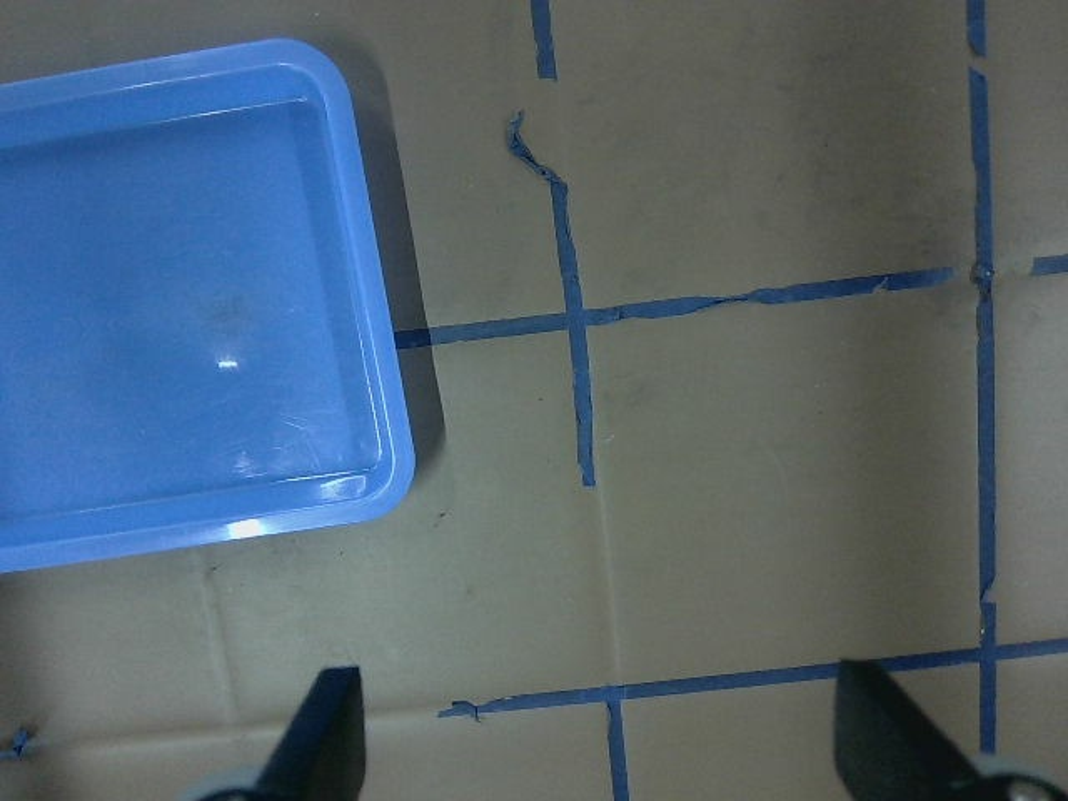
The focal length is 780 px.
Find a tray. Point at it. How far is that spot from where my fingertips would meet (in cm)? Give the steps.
Where the fingertips would meet: pixel (594, 680), depth ≈ 16.0 cm
Tray: pixel (169, 301), depth ≈ 45.4 cm
Ahead = object depth - fingertip depth = 45.4 - 16.0 = 29.4 cm
Right of the fingertips ≈ -22.7 cm
Down from the fingertips ≈ -11.6 cm
Distance = √(ahead² + right² + down²) = √(29.4² + (-22.7)² + (-11.6)²) = 38.9 cm
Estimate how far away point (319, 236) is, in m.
0.447
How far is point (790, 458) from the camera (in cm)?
46.7
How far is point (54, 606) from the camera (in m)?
0.490
